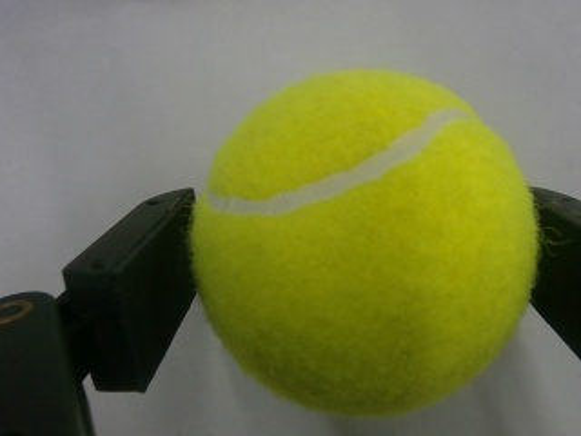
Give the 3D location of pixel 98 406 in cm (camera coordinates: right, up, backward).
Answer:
(-5.3, -5.3, -11.5)

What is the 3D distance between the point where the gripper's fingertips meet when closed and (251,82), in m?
0.062

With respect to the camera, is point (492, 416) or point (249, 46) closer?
point (492, 416)

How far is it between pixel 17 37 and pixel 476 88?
153mm

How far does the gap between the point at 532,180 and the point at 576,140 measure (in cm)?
2.0

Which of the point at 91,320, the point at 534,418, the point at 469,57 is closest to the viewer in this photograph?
the point at 91,320

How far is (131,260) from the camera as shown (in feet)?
0.228

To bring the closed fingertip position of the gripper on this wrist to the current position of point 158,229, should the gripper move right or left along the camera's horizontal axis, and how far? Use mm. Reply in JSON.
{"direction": "left", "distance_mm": 45}

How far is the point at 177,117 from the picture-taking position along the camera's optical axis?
0.129 meters

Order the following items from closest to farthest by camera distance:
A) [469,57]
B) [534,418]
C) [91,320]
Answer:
[91,320] → [534,418] → [469,57]

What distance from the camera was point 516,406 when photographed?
0.103 metres

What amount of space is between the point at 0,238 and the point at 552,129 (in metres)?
0.173

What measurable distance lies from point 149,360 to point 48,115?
9.9 cm

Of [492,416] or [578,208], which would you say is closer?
[578,208]

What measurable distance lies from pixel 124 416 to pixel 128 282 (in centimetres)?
6.7

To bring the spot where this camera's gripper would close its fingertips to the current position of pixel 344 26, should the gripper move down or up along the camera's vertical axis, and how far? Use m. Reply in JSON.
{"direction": "up", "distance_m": 0.070}

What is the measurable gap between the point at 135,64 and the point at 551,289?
137 mm

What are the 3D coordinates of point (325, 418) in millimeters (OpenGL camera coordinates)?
(10, -55, -107)

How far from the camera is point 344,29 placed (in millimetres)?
130

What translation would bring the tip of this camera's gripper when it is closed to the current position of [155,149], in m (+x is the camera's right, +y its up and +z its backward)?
(-0.061, 0.028, -0.017)

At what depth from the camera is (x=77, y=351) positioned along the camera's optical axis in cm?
6.7

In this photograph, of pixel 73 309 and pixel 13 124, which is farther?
pixel 13 124

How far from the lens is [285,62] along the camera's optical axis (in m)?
0.129

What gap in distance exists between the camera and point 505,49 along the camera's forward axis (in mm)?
123

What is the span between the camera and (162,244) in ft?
0.266

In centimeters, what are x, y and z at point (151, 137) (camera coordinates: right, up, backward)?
(-4.3, 2.6, -12.9)

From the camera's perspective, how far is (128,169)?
12.8 cm
